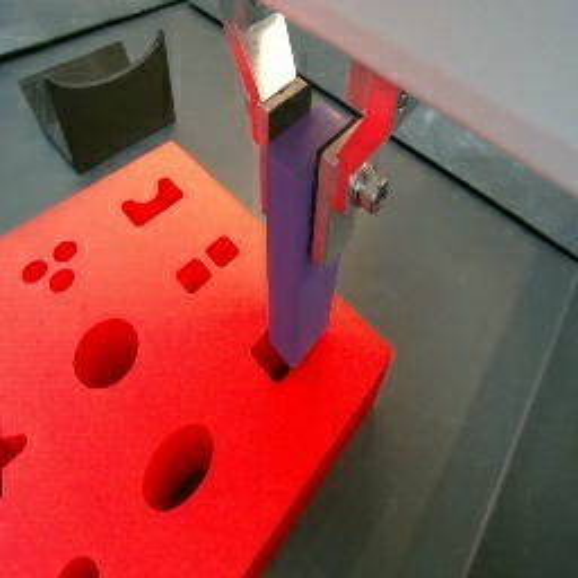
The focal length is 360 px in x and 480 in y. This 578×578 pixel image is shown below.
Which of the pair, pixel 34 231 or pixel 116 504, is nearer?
pixel 116 504

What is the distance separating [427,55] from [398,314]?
0.234 m

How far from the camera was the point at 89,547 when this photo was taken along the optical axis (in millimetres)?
153

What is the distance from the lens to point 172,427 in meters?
0.181

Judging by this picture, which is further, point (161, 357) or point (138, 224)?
point (138, 224)

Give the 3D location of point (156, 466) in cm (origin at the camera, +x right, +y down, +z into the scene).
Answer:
(-6.3, 6.6, 17.8)

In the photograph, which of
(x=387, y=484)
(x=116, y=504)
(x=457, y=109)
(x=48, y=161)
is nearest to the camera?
(x=457, y=109)

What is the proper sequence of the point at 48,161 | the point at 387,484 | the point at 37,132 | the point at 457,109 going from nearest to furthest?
the point at 457,109 < the point at 387,484 < the point at 48,161 < the point at 37,132

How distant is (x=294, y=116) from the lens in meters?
0.135

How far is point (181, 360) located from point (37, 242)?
12.8 centimetres

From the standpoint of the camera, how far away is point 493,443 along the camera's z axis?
0.239 metres

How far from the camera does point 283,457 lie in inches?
6.98

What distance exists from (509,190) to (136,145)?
15.56 inches

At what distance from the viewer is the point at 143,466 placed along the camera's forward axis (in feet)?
0.560

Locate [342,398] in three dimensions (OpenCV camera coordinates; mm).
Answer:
(33, 44, 195)

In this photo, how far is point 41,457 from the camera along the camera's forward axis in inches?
6.69

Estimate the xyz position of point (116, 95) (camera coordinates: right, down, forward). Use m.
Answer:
(-0.165, -0.146, 0.349)

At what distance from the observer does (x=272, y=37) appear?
124 mm

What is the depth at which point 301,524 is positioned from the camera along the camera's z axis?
0.208 metres

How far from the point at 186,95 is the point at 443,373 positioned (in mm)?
378

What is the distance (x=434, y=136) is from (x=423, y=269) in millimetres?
146

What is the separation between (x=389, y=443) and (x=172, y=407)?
0.465ft
